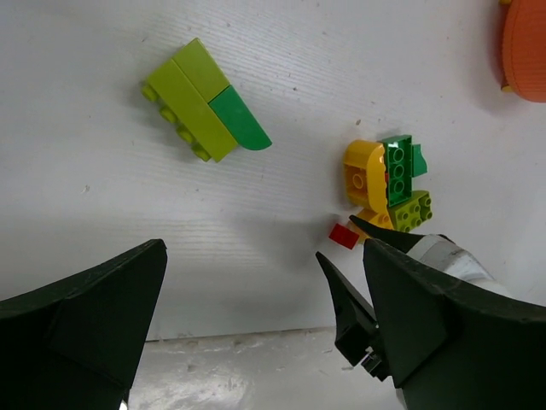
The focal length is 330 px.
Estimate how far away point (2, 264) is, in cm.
20.1
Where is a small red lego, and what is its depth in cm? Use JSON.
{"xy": [342, 235], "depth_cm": 30.5}
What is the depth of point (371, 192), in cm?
28.2
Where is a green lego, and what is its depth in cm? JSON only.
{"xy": [228, 106], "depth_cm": 20.6}
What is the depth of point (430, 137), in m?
0.34
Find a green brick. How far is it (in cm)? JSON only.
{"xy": [194, 60], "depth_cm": 18.9}
